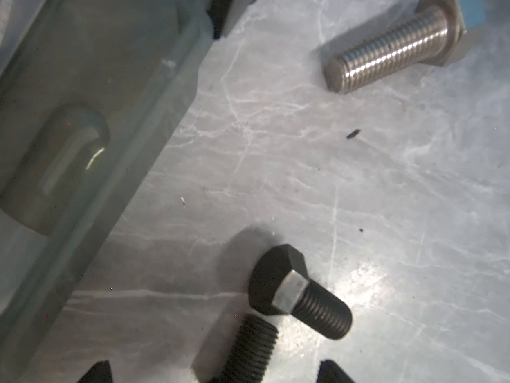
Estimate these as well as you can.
Q: Which side border of the image, left or right, has more space between it and the long silver bolt @ (439, 35)?
A: left
Q: If a grasp were aimed at the exact centre of this view, on which side of the gripper would the long silver bolt @ (439, 35) be, left or right?
A: right
